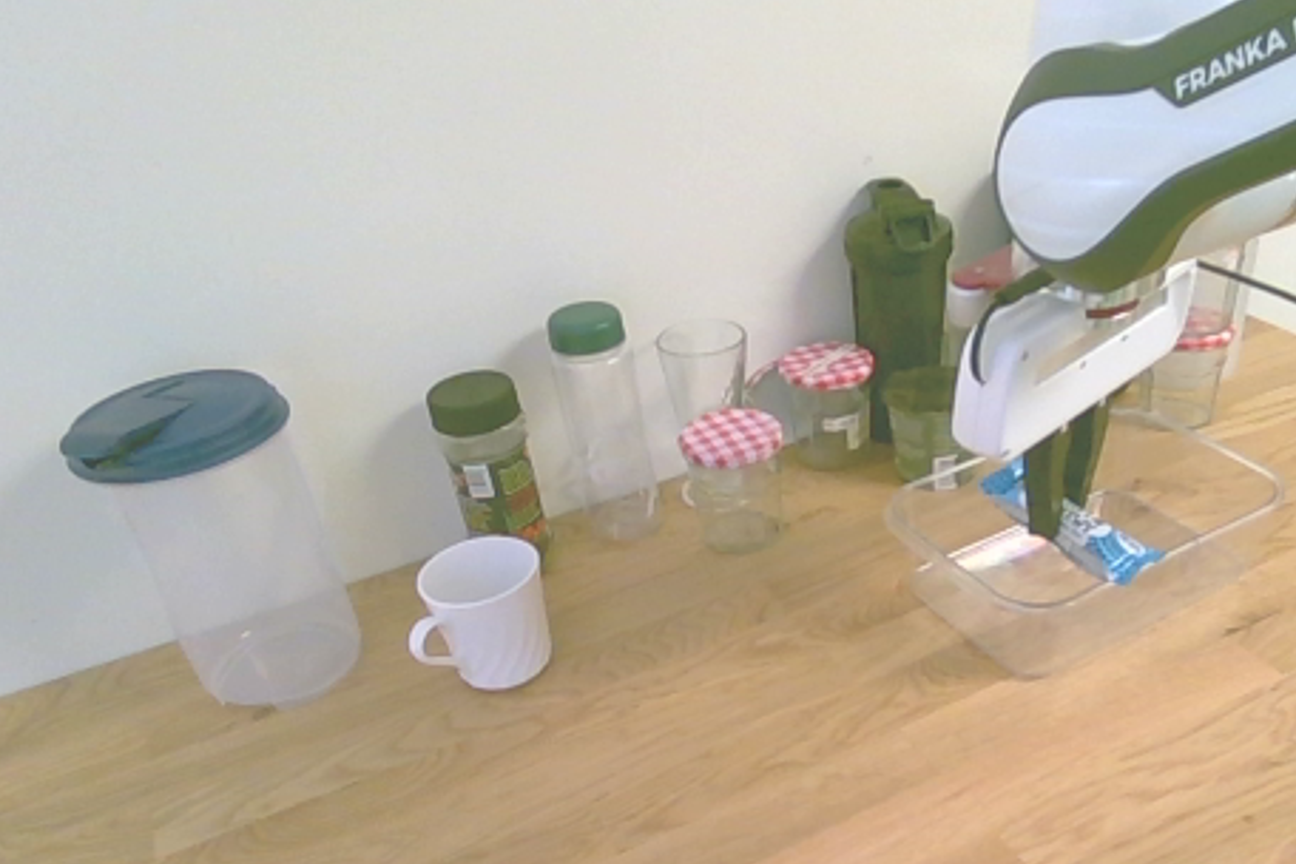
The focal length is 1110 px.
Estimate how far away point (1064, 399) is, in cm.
63.6
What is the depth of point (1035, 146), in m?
0.453
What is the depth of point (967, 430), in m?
0.614
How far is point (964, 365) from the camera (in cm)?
59.9
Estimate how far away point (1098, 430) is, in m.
0.701
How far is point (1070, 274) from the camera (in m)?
0.477
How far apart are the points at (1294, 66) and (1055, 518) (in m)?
0.362
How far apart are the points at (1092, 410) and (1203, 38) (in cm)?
30.4
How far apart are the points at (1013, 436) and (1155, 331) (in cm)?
14.5
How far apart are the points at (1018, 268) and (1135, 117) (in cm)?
19.5
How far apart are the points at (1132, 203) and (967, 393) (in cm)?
17.9
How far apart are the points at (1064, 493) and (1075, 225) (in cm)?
26.9
